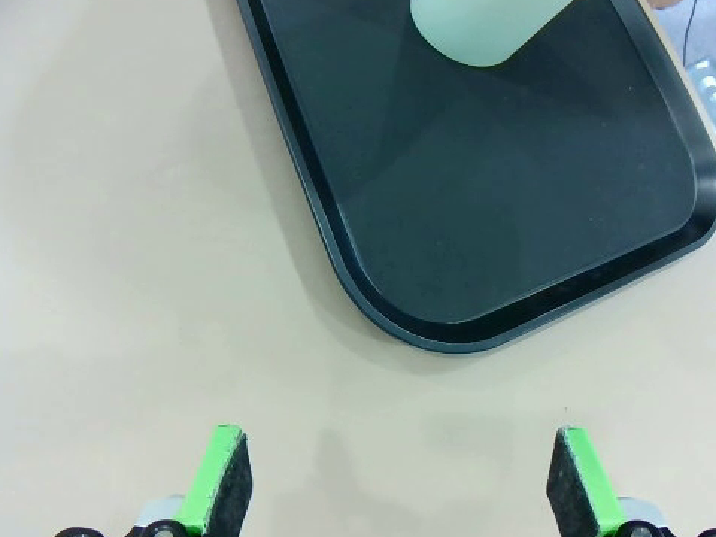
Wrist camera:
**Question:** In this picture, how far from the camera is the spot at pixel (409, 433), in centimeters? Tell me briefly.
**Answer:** That's 23.5 centimetres.

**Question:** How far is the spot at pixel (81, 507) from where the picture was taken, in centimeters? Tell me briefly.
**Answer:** Close to 19.8 centimetres.

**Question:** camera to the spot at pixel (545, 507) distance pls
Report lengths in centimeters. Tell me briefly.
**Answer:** I'd say 24.0 centimetres.

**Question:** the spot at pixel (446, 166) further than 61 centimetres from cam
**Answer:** No.

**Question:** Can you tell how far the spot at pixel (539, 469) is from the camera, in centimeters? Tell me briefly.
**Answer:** Looks like 24.3 centimetres.

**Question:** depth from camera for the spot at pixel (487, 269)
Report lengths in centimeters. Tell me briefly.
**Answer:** It's roughly 25.4 centimetres from the lens.

